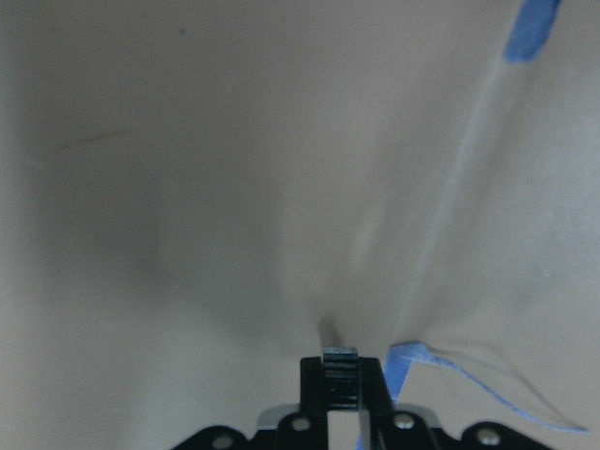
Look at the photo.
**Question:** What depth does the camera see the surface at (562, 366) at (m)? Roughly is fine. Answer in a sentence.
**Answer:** The surface at (562, 366) appears at a camera distance of 0.18 m.

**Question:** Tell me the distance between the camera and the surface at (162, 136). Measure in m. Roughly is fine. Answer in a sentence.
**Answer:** The photo places the surface at (162, 136) at a depth of 0.13 m.

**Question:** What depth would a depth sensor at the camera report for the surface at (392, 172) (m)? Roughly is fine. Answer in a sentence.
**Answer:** By my estimate, the surface at (392, 172) is 0.14 m from the camera.

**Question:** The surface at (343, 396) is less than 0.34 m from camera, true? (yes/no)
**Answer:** yes

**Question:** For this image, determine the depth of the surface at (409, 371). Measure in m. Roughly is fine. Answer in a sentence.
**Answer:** From the lens, the surface at (409, 371) is about 0.18 m away.

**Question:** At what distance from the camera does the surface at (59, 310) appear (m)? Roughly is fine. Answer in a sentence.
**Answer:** From where the picture was taken, the surface at (59, 310) is about 0.16 m away.

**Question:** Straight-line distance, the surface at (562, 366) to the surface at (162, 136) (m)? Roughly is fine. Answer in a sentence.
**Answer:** The distance separating the surface at (562, 366) and the surface at (162, 136) is roughly 0.17 m.

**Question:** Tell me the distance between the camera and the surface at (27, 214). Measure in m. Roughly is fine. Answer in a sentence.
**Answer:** Along the camera's viewing axis, the surface at (27, 214) is 0.15 m out.

